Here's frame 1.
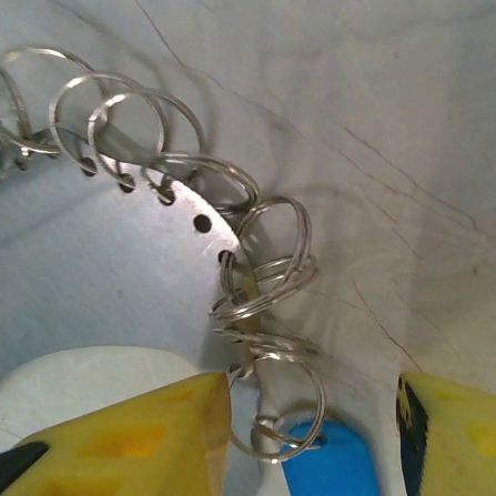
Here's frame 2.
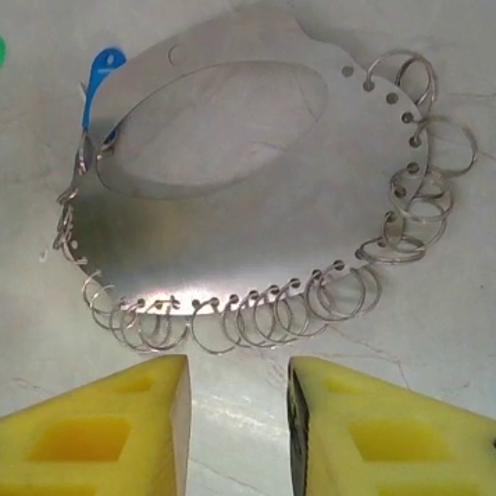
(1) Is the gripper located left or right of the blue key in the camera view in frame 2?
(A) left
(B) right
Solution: B
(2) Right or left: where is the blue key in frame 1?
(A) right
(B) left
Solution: A
